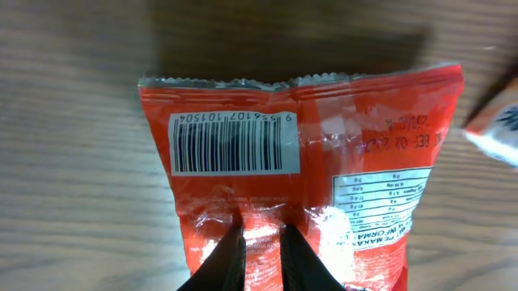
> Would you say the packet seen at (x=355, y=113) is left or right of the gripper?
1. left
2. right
2
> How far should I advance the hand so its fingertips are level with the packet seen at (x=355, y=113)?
0.5 inches
